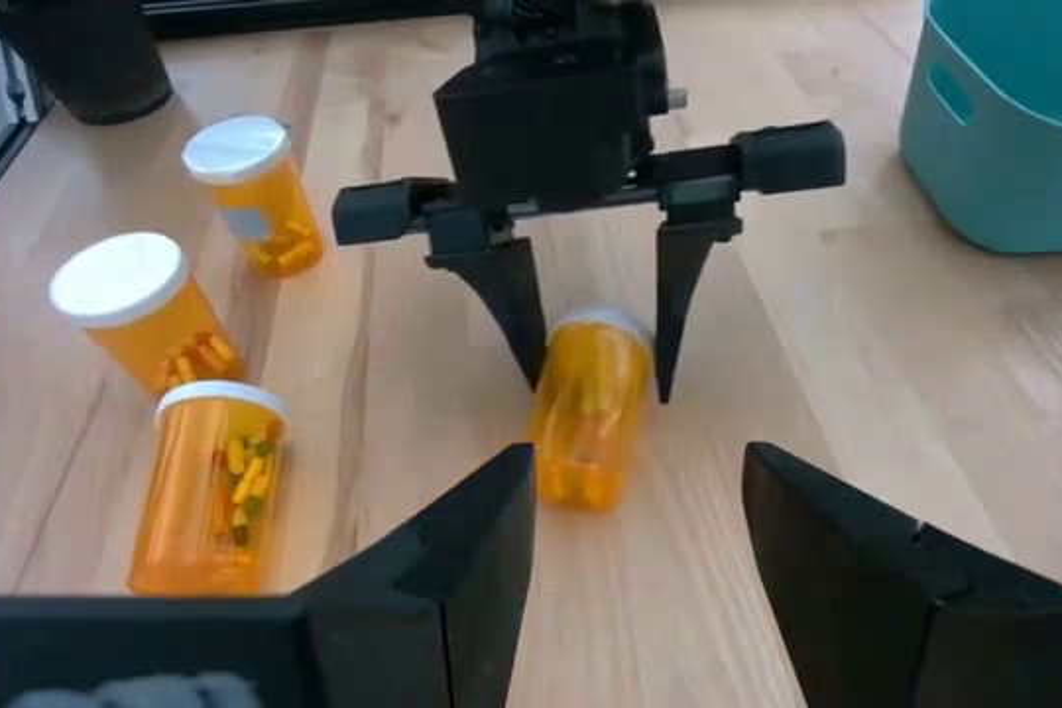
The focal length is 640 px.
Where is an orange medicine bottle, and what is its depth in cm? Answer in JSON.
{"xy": [598, 366], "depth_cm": 23.5}
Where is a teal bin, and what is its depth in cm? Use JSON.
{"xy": [1053, 136], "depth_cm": 26.1}
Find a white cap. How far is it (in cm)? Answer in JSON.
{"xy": [117, 282], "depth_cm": 23.0}
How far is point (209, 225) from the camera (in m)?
0.35
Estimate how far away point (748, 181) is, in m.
0.21
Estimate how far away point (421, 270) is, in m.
0.33
